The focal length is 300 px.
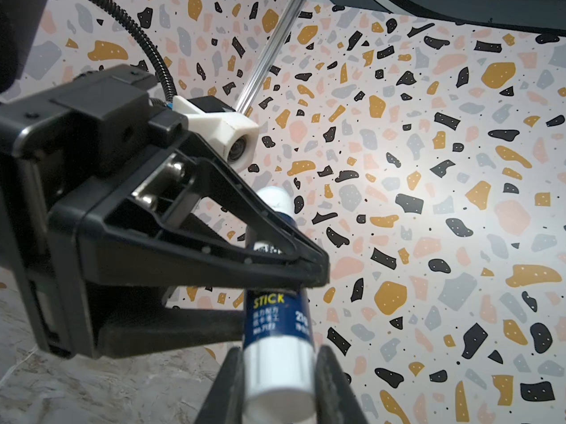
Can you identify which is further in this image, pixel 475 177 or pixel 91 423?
pixel 475 177

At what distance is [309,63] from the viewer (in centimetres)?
85.3

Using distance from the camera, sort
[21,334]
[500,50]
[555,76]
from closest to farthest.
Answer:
[21,334] < [555,76] < [500,50]

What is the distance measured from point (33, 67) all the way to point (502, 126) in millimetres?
905

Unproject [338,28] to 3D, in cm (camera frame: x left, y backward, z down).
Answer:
(-16.1, -84.6, -50.6)

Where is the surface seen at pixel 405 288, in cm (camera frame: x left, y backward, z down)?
(-24.5, -61.6, 14.1)

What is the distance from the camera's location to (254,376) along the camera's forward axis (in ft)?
0.302

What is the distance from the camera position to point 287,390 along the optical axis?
0.088 metres

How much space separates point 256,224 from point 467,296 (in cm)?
58.3

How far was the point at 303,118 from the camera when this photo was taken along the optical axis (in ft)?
2.677

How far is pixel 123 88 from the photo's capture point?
0.100m

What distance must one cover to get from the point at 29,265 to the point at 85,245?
0.031 m

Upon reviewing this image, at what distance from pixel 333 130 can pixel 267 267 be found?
2.336ft

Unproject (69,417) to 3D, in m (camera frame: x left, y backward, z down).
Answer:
(0.279, -0.404, 0.249)

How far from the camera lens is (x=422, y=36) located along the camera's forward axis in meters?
0.736

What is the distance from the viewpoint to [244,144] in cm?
19.6

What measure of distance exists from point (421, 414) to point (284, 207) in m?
0.584

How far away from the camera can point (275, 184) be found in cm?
80.1

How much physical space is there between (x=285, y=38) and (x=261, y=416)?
0.996 metres

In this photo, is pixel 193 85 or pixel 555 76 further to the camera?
pixel 193 85

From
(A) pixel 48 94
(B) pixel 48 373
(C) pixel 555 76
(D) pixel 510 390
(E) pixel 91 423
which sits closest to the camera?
(A) pixel 48 94

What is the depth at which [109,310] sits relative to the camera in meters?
0.111

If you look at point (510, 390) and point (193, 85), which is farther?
point (193, 85)
